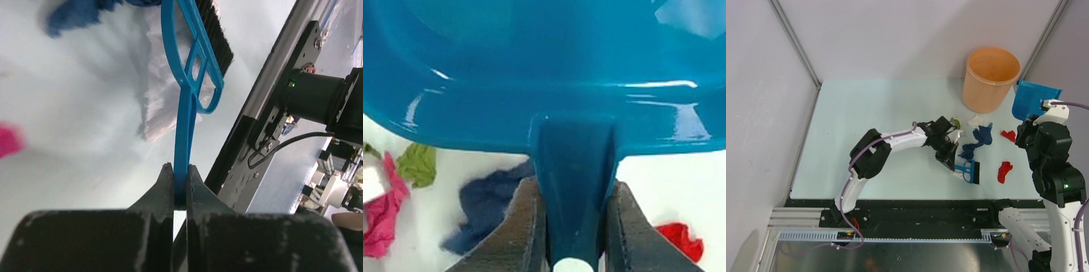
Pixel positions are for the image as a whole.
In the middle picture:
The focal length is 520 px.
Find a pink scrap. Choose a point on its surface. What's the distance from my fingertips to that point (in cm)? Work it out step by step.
Where the fingertips would meet: at (571, 182), depth: about 14.9 cm
Pink scrap: at (384, 209), depth: about 49.4 cm
Forward = object depth - fingertip depth = 49.4 - 14.9 = 34.5 cm
Right of the fingertips: about -18.1 cm
Down from the fingertips: about 6.6 cm
Straight-line distance = sqrt(forward^2 + right^2 + down^2) = sqrt(34.5^2 + (-18.1)^2 + 6.6^2) = 39.5 cm
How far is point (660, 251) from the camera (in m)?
0.09
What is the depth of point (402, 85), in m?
0.12
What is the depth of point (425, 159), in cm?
52.7
